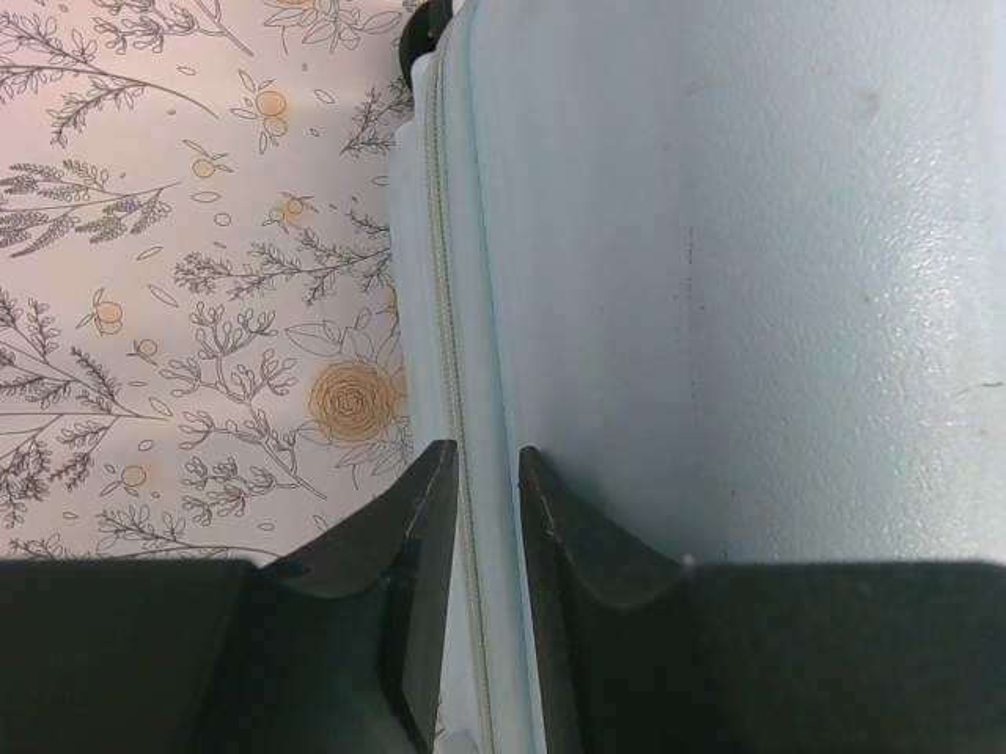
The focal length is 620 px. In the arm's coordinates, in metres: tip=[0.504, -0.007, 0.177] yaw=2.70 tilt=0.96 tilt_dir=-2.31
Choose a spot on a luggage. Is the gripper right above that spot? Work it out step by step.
Luggage: pixel (700, 234)
Going straight down, the gripper lands at: (485, 457)
Gap right in the image ≈ 0.007 m
Gap up in the image ≈ 0.039 m
Image right, in the arm's axes = (cos(yaw), sin(yaw)) = (cos(2.70), sin(2.70)) = (-0.904, 0.427)
Image up, in the arm's axes = (-sin(yaw), cos(yaw)) = (-0.427, -0.904)
Move = gap right × image right + gap up × image up = 0.007 × (-0.904, 0.427) + 0.039 × (-0.427, -0.904) = (-0.023, -0.032) m
Target = tip + move = (0.504, -0.007) + (-0.023, -0.032) = (0.481, -0.039) m
Distance to move = √((-0.023)² + (-0.032)²) = 0.039 m
Lined up (within 0.02 m)? 0.039 ≥ 0.02, so no
